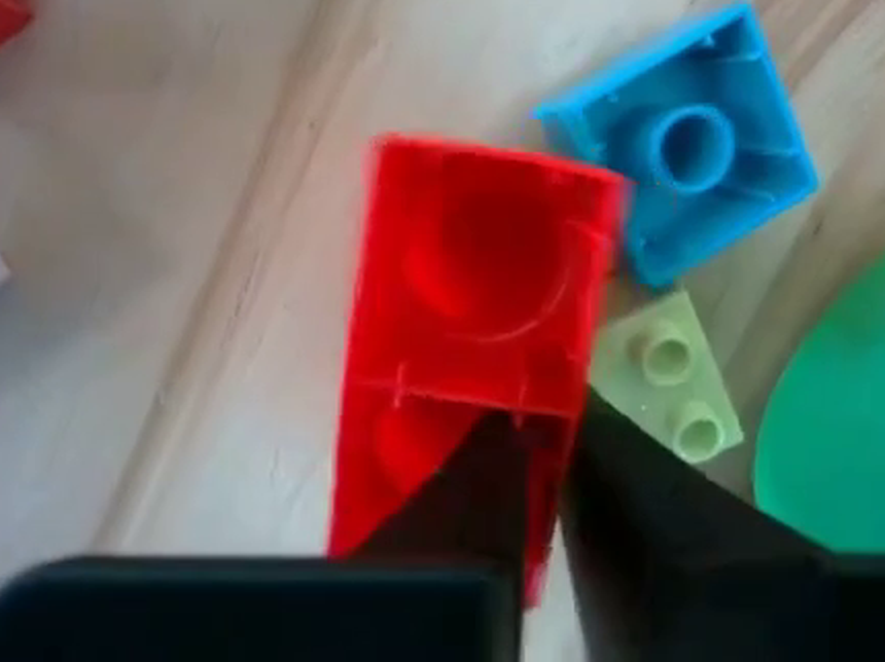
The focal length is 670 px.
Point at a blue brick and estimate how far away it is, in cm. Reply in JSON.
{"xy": [678, 118], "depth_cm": 9.6}
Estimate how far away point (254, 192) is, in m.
0.105
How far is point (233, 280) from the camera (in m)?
0.108
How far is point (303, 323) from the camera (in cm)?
11.2
